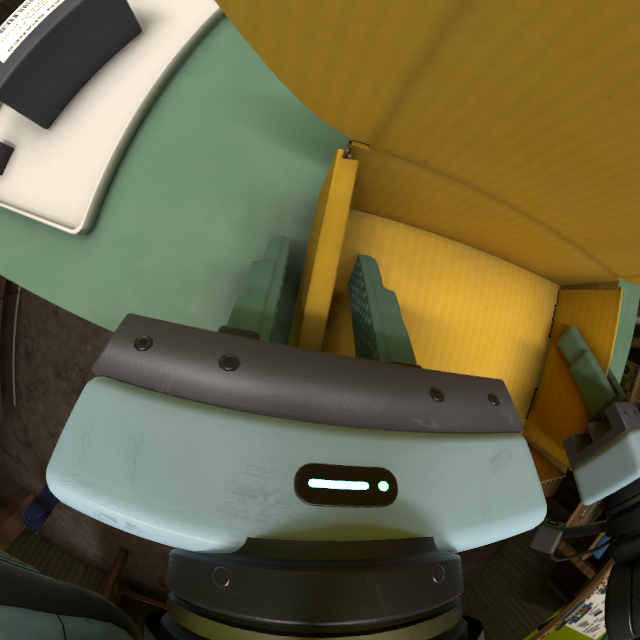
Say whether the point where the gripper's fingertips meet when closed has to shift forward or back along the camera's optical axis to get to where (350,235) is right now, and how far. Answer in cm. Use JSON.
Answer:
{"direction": "forward", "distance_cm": 2.3}

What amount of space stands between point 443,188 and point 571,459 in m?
0.177

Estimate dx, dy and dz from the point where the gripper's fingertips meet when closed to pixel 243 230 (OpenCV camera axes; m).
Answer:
(-0.047, -0.024, 0.017)

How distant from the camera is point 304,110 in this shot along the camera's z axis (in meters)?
0.161

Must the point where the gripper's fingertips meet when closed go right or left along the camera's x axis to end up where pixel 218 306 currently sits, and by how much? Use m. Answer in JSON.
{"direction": "left", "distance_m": 0.063}

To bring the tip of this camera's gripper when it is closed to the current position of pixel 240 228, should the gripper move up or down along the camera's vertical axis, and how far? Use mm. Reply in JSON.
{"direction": "up", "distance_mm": 25}

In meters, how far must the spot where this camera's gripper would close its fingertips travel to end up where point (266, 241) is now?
0.042

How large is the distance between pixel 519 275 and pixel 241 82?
0.257 m

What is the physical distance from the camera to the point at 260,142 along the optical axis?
16.0 cm

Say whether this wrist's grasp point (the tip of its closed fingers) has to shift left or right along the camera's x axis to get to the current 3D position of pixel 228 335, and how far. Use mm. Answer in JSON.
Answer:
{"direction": "left", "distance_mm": 22}

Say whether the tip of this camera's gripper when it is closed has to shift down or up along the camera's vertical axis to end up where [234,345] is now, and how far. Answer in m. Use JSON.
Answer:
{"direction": "down", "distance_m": 0.036}

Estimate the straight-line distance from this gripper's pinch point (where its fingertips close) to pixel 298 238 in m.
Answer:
0.032

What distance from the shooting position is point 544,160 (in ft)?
0.235

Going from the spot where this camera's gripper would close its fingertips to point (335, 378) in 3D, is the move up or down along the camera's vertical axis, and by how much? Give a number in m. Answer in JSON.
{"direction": "down", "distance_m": 0.044}

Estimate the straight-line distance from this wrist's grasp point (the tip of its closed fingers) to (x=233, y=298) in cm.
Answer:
6.0

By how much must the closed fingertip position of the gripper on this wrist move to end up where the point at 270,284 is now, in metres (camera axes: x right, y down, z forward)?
(-0.019, 0.018, -0.044)

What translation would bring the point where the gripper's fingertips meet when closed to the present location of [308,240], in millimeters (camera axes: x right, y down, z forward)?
(-8, -18, 23)

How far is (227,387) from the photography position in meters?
0.055

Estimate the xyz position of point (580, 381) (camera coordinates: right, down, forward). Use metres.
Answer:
(0.195, 0.046, 0.151)

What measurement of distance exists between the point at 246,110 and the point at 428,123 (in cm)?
13.9
